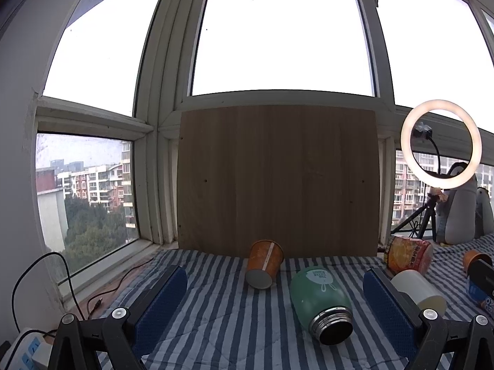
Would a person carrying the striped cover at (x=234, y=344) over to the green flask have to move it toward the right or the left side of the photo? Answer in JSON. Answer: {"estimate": "right"}
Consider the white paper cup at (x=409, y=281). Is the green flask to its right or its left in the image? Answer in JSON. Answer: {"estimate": "left"}
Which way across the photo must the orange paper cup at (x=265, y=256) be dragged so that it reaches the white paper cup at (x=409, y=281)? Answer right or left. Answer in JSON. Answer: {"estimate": "right"}
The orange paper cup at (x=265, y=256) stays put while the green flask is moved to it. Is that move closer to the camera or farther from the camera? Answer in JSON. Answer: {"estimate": "farther"}
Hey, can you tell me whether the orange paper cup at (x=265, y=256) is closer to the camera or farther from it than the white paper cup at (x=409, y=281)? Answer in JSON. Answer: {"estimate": "farther"}
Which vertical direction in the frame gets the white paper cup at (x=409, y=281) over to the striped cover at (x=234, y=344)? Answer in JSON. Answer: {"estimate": "down"}
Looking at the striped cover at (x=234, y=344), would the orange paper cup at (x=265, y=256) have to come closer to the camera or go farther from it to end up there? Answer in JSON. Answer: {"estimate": "closer"}
